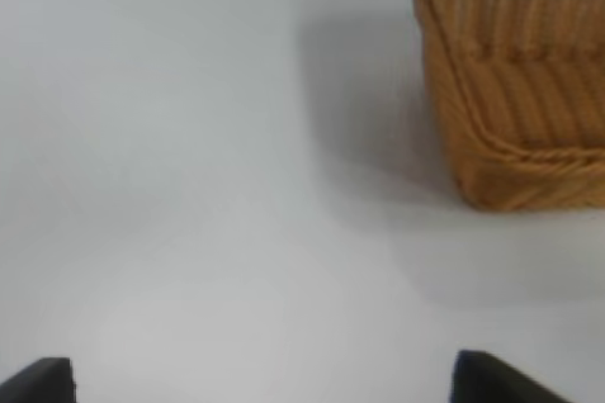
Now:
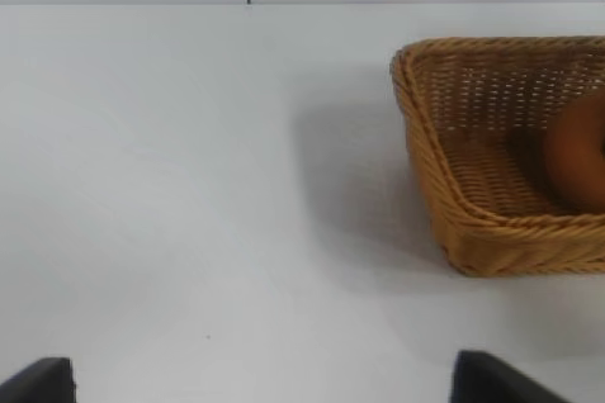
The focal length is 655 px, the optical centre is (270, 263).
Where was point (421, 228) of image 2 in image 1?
[434, 157]
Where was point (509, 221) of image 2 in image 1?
[532, 155]
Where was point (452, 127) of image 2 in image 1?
[474, 44]
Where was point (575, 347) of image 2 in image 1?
[591, 287]
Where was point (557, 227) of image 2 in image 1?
[584, 162]
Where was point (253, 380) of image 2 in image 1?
[253, 322]
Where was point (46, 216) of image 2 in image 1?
[32, 142]
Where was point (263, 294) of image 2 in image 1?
[264, 230]
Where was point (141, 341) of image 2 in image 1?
[136, 280]
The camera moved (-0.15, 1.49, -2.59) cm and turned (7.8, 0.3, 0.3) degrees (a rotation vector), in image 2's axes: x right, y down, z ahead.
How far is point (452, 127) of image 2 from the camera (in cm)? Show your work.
In image 1: (474, 44)
Lens distortion: small
Without the rotation = (474, 44) rotated by (-7.8, -0.3, -0.3) degrees = (462, 139)
Parallax in y = 139 - 127 = 12 px
Pixels from centre = 139 - 263 = -124 px
Depth = (focal length · move down - pixels from centre · move ahead) / parallax = (655 · 1.49 - (-124) · (-2.59)) / 12 = (975.95 - 321.16) / 12 = 654.79 / 12 = 54.6 cm
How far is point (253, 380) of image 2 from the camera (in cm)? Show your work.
In image 1: (253, 322)
Lens distortion: small
Without the rotation = (253, 322) rotated by (-7.8, -0.3, -0.3) degrees = (250, 414)
Parallax in y = 414 - 380 = 34 px
Pixels from centre = 414 - 263 = 151 px
Depth = (focal length · move down - pixels from centre · move ahead) / parallax = (655 · 1.49 - 151 · (-2.59)) / 34 = (975.95 - (-391.09)) / 34 = 1367.04 / 34 = 40.2 cm
